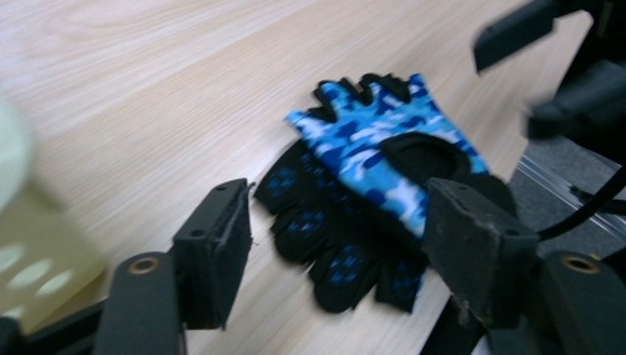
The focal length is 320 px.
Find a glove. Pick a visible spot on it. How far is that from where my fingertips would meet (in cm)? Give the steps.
Where the fingertips would meet: pixel (340, 198), depth: about 11.4 cm
Glove: pixel (329, 235), depth: about 14.9 cm
Ahead = object depth - fingertip depth = 14.9 - 11.4 = 3.5 cm
Right of the fingertips: about -0.2 cm
Down from the fingertips: about 2.0 cm
Distance = sqrt(ahead^2 + right^2 + down^2) = sqrt(3.5^2 + (-0.2)^2 + 2.0^2) = 4.0 cm
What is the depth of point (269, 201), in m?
0.15
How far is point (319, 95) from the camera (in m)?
0.18
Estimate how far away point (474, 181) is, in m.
0.14
